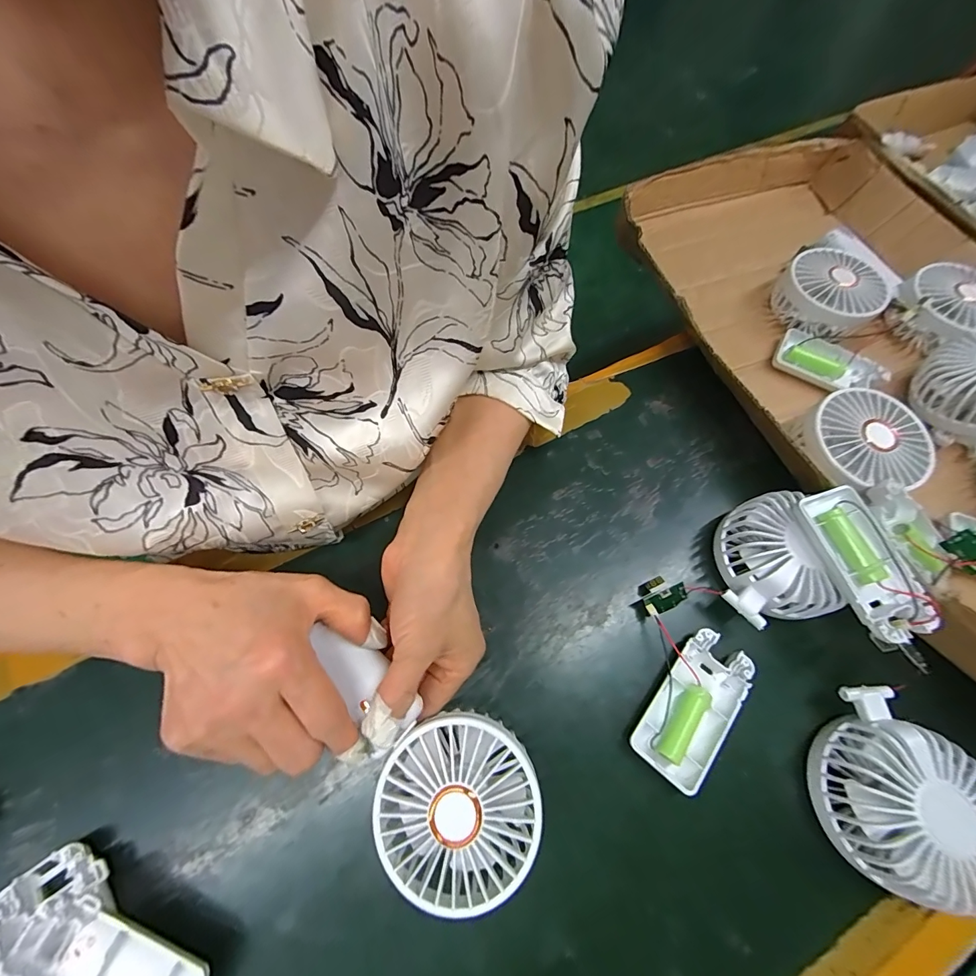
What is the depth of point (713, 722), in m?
0.260
